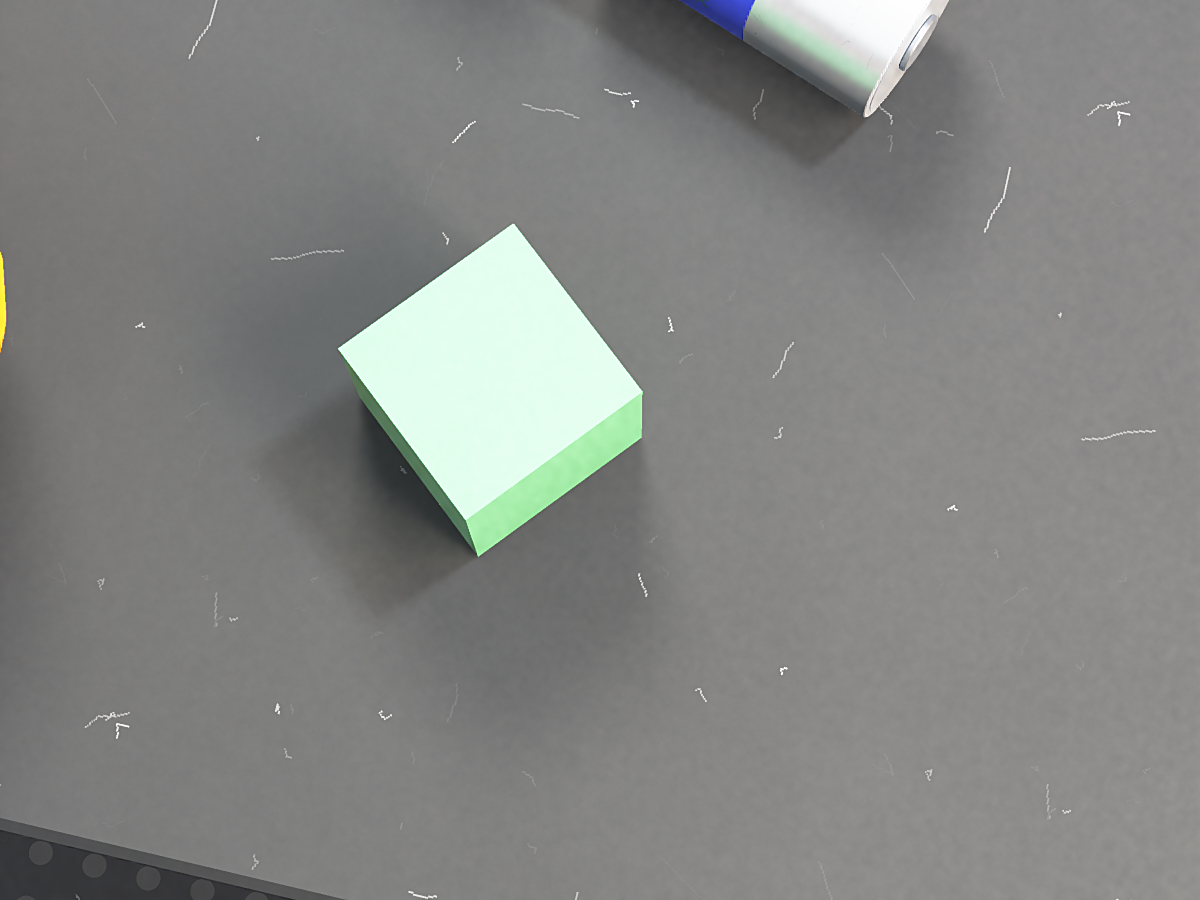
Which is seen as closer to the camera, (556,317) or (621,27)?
(556,317)

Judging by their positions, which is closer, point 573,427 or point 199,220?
point 573,427

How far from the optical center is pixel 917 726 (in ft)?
1.56

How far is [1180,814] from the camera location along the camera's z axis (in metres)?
0.47

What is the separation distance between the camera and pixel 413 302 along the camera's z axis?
456 mm

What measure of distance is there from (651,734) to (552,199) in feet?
0.33

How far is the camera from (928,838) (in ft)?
1.55

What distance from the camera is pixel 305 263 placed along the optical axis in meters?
0.50

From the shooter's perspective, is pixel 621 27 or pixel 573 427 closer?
pixel 573 427

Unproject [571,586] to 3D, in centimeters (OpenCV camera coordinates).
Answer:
(-0.5, 2.5, 48.3)

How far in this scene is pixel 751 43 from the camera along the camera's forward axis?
48.8cm

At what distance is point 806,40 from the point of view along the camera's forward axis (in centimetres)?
47.7

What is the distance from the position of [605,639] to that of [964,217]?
0.337 ft

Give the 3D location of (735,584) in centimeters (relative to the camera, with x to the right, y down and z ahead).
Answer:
(2.4, 2.4, 48.3)

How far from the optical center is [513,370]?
453 mm

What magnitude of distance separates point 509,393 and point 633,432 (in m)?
0.03

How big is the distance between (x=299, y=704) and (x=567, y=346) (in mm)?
83

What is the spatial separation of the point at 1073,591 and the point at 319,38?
173mm

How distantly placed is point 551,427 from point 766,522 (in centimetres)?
5.4

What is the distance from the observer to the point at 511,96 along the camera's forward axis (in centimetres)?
50.2

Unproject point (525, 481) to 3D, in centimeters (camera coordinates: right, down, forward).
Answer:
(-1.3, 0.5, 45.3)
